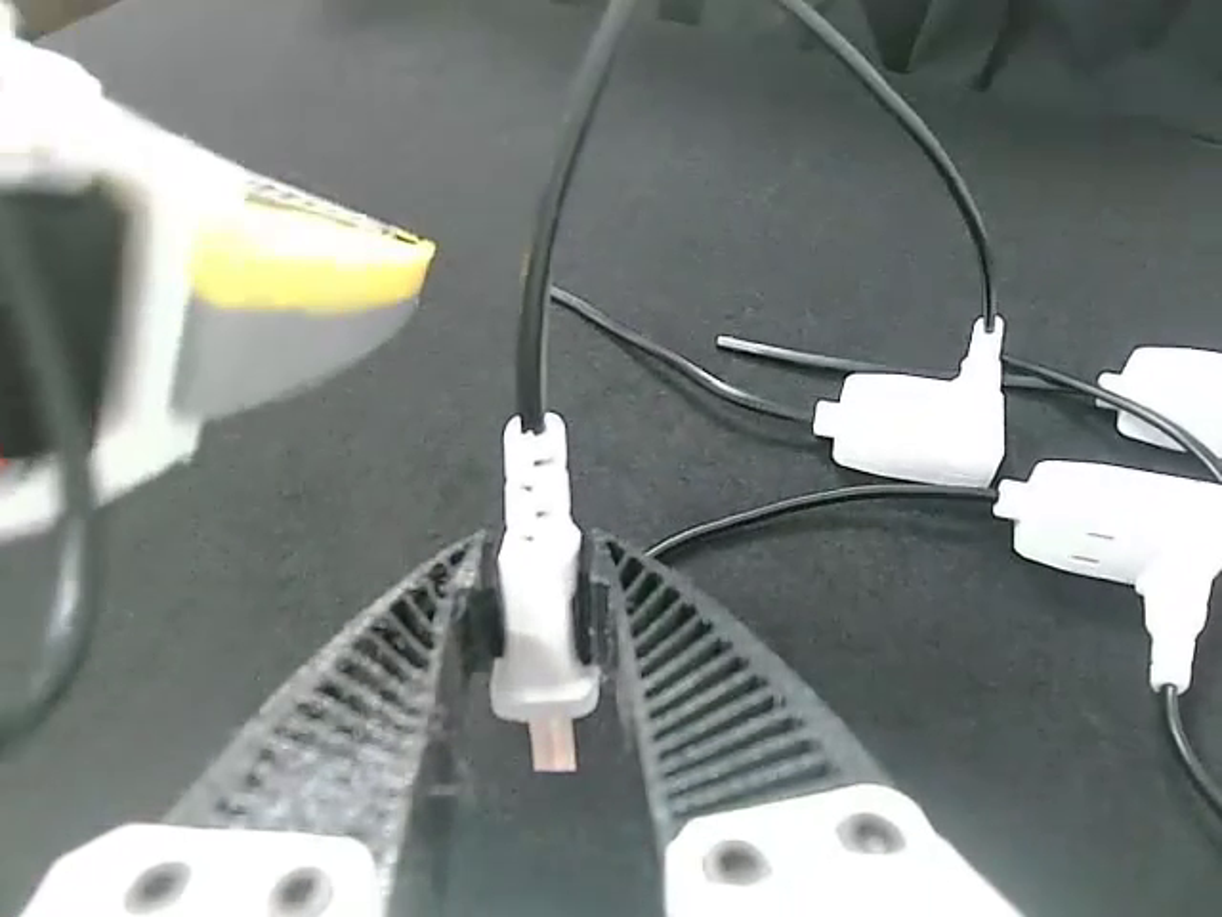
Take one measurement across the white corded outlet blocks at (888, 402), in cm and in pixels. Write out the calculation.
Physical size ≈ 5.6 cm
Endpoints: (818, 402), (1003, 402)
Size in the image = 1003 - 818 = 185 px
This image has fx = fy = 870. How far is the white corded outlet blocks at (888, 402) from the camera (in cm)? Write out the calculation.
Distance = focal length · physical size / size in the image = 870 · 5.6 / 185 = 26.3 cm
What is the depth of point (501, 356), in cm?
33.0
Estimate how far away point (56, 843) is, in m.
0.227
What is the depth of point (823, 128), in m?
0.415
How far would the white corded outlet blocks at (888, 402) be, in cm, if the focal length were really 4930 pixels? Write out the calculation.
Distance = focal length · physical size / size in the image = 4930 · 5.6 / 185 = 149.2 cm
